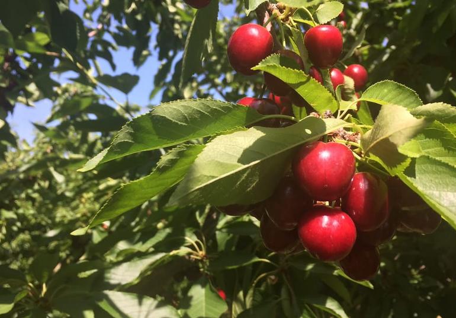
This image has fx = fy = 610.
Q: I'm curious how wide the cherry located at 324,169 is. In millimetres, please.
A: 25 millimetres
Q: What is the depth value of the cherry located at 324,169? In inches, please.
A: 9.7 inches
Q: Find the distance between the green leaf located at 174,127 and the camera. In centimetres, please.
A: 26.5 centimetres
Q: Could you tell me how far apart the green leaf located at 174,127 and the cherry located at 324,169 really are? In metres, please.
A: 0.067 metres
